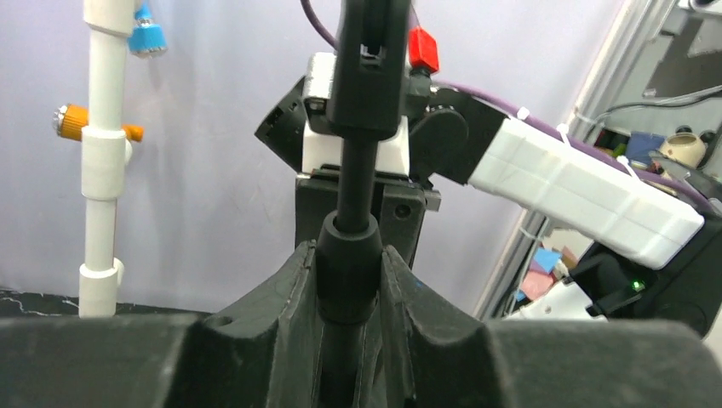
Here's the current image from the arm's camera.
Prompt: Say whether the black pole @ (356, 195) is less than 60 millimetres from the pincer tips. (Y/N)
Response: Y

